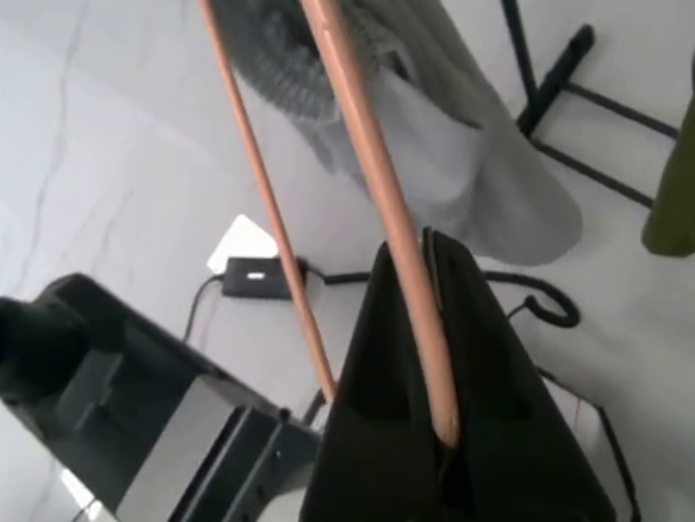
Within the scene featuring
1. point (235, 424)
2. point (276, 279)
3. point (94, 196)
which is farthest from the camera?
point (94, 196)

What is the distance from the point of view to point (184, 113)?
1.601 meters

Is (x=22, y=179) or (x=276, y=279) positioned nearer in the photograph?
(x=276, y=279)

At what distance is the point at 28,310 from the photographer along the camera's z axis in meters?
0.505

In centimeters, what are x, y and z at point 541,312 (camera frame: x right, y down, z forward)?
(38.6, 10.1, 107.4)

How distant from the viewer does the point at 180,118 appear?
5.254 ft

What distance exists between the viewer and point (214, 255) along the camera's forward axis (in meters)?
1.438

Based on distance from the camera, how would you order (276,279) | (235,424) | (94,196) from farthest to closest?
1. (94,196)
2. (276,279)
3. (235,424)

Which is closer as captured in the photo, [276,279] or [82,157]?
[276,279]

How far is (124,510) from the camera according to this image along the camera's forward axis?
0.479m

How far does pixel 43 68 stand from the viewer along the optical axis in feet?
6.249

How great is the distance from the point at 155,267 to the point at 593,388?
112.5 centimetres

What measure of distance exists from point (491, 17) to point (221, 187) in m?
0.803

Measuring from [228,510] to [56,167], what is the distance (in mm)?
1608

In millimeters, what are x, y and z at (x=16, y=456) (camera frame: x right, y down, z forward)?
(-939, 554, 1578)

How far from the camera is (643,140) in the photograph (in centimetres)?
107.0

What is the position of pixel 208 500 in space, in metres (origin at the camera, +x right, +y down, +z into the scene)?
(-0.117, 0.201, 0.462)

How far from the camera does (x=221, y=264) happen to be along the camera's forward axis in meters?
1.427

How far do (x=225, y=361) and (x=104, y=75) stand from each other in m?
1.051

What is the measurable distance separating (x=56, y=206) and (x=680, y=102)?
170.0 centimetres

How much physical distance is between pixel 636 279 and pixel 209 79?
1243 mm

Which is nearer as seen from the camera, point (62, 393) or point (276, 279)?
point (62, 393)

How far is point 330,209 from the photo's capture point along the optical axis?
133.9 cm
